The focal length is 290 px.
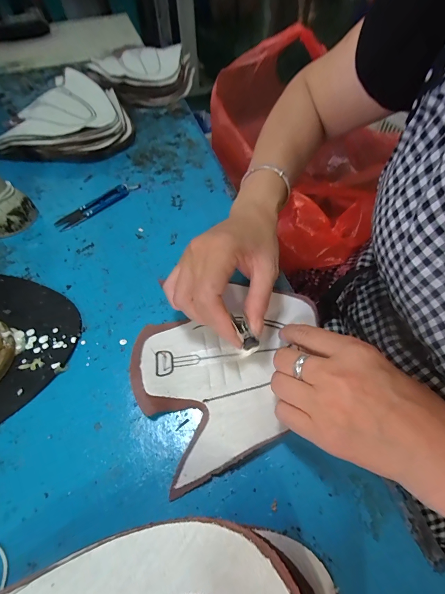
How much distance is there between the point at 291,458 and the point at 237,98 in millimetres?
622

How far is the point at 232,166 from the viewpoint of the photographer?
20.52 inches

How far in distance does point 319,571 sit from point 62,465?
0.186 meters

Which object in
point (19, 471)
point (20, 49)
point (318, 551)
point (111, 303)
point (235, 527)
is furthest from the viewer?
point (20, 49)

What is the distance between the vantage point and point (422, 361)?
0.834ft

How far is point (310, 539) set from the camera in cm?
18.8

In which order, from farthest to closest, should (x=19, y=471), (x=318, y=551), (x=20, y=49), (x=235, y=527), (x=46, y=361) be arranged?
(x=20, y=49) → (x=46, y=361) → (x=19, y=471) → (x=318, y=551) → (x=235, y=527)

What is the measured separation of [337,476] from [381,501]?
29 millimetres

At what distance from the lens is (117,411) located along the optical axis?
0.785 feet

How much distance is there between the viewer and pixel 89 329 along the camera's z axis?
285 millimetres

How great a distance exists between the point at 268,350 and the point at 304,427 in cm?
8.8

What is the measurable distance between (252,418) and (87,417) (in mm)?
134

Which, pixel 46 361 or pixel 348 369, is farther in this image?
pixel 46 361

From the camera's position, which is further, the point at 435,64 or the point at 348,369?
the point at 435,64

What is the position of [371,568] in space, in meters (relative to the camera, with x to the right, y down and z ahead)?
(0.092, 0.167, 0.179)

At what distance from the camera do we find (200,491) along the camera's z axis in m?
0.204

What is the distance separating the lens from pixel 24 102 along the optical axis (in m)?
0.641

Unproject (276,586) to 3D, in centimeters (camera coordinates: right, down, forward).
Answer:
(2.6, 14.3, 14.4)

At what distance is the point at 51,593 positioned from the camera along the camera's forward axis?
5.80 inches

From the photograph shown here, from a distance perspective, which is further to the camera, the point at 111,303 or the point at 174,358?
the point at 111,303

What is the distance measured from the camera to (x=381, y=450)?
0.538 feet

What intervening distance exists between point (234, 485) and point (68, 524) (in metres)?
0.115

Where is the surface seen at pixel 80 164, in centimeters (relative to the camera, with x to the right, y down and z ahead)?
(-22.4, -20.9, 46.1)
